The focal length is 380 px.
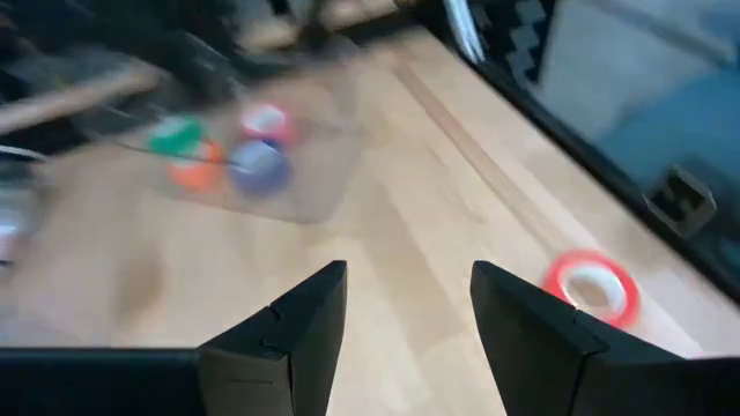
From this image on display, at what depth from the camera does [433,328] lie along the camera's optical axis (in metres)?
0.300

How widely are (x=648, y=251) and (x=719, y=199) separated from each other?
2.47 inches

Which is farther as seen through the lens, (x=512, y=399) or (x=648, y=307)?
(x=648, y=307)

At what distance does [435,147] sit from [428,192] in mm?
67

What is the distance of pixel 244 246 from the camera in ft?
1.225

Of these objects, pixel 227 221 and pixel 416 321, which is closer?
pixel 416 321

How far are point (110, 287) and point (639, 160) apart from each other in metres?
0.536

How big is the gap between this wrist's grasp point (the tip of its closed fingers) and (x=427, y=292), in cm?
21.9

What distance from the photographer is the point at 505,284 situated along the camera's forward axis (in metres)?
0.087

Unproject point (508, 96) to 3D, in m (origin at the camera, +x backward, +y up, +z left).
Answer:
(-0.465, 0.144, -0.168)

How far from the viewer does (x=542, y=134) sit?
1.381 feet

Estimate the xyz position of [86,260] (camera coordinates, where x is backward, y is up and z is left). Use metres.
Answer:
(-0.389, -0.051, 0.302)

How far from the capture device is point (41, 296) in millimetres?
367

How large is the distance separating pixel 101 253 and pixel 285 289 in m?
0.216

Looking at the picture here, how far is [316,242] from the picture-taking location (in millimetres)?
366

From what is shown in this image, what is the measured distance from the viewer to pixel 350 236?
0.365 meters

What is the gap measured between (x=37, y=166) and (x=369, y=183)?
0.444 m

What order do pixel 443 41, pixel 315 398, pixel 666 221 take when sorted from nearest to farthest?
1. pixel 315 398
2. pixel 666 221
3. pixel 443 41

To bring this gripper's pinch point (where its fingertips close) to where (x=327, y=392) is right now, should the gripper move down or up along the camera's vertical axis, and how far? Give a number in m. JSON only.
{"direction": "down", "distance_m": 0.022}

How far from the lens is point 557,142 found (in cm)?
40.8

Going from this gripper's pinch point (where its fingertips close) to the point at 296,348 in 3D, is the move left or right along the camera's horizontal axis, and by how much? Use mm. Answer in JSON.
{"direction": "left", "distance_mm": 23}

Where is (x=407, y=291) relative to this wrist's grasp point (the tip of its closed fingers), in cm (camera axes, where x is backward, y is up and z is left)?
(-21.3, -5.0, -1.9)

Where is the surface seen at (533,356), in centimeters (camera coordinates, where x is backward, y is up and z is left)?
(-7.2, -2.8, -3.1)

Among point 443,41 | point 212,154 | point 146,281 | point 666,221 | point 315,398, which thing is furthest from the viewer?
point 443,41

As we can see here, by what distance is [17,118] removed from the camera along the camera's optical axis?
22.22 inches

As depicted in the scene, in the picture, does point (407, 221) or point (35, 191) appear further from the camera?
point (35, 191)

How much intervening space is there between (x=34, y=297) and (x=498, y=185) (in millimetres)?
477
